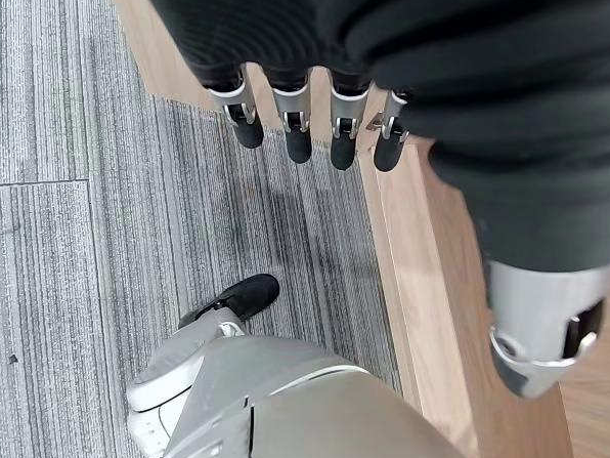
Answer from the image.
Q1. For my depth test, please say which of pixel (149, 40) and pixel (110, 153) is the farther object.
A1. pixel (110, 153)

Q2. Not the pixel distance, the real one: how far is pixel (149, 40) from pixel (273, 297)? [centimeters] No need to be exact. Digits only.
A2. 43

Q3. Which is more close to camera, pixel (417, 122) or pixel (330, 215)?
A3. pixel (417, 122)

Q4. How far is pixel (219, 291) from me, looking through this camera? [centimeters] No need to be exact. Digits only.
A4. 59

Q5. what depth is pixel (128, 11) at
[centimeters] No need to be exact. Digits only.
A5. 41

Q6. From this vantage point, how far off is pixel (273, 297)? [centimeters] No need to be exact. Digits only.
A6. 60

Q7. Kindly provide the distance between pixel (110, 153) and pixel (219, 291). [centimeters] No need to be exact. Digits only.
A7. 31

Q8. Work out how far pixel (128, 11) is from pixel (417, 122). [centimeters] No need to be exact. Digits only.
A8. 48

